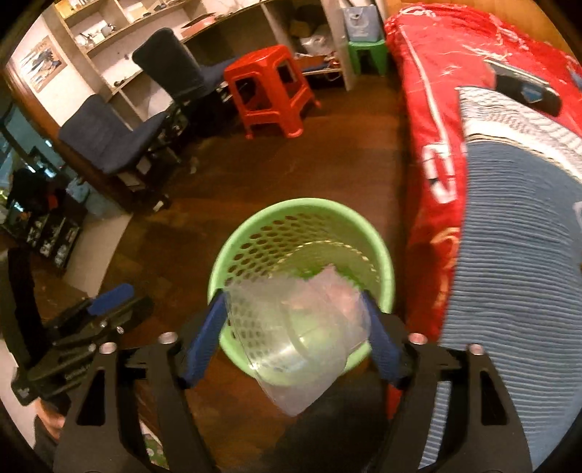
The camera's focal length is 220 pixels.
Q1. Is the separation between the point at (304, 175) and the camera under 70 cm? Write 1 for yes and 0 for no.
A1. 0

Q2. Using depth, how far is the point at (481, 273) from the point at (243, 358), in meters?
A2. 0.293 m

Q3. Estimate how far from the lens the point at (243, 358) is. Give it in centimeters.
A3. 26.8 cm

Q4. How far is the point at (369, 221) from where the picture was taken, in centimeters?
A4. 75.8 cm

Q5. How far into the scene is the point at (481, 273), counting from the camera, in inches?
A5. 5.1 in

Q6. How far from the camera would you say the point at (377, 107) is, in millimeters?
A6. 1052 mm

